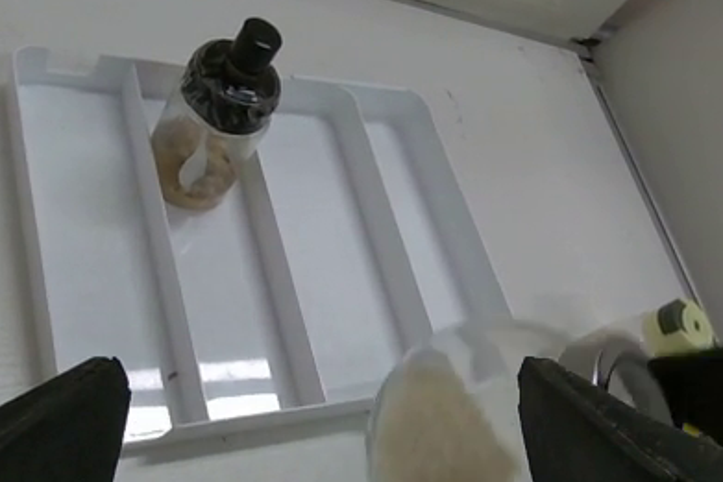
sideways move to the glossy white divided tray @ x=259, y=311 (cm; use signs: + is left):
5.5
lateral gap from the jaws to the black cap (cm; positive means left):
4.6
fingertip-to-spice bottle lateral offset (cm; count left as positive):
7.3
the spice bottle depth value (cm):
43.3
the black cap distance from lens (cm):
41.2
